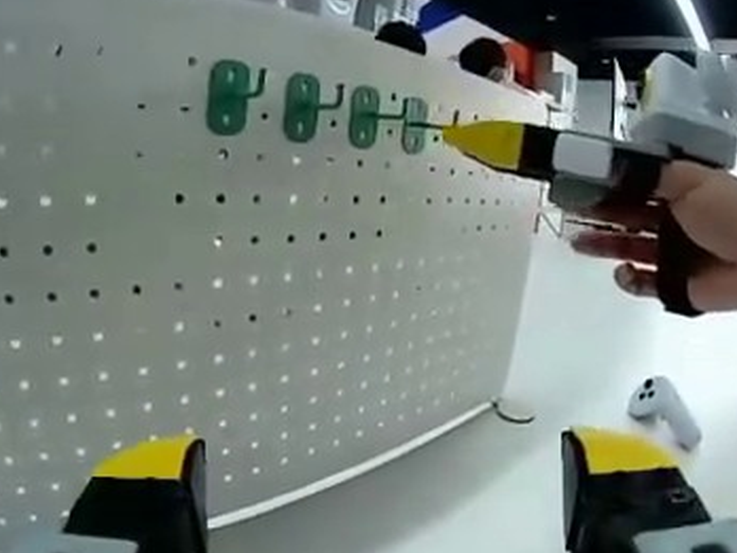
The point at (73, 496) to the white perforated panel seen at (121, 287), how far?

15.6 cm

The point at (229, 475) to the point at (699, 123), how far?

39.5 cm

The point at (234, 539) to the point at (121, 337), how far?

18.7 cm

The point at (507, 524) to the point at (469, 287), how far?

23.2 cm

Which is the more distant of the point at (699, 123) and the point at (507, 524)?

the point at (507, 524)

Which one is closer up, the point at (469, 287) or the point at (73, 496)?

the point at (73, 496)

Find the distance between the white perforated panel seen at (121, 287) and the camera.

22.6 cm

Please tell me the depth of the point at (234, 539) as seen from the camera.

30.0 cm

